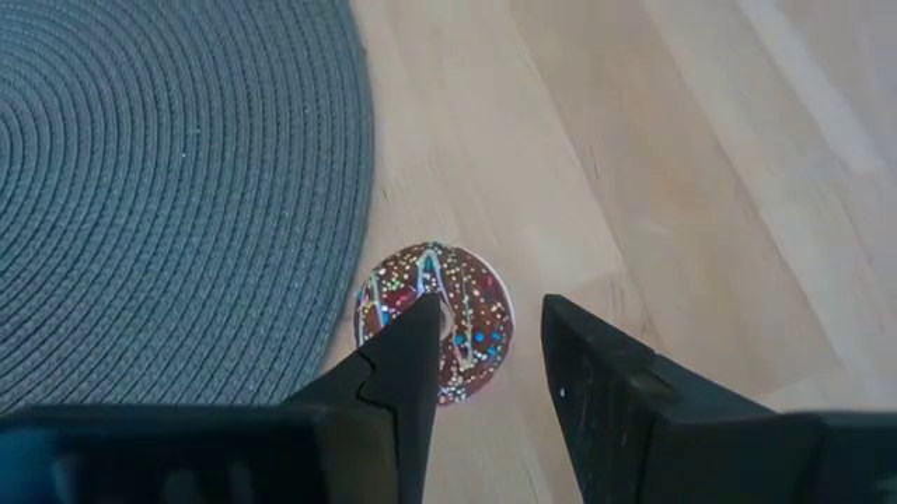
Q1. Where does the sprinkled mini donut sit relative to the end effector, in its frame, along all three axes (m)?
A1. left 0.005 meters, up 0.001 meters, forward 0.025 meters

